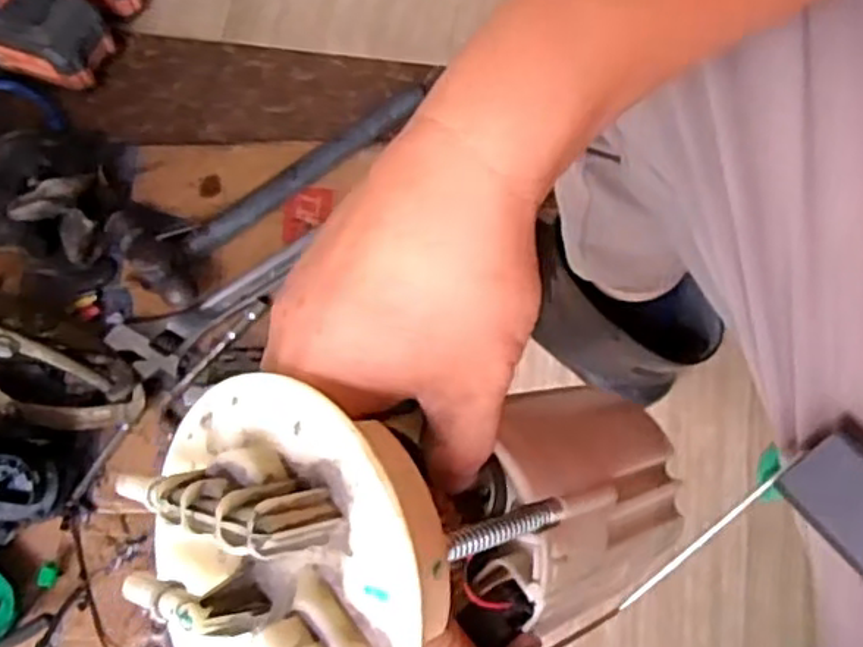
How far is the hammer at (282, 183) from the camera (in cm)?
81.1
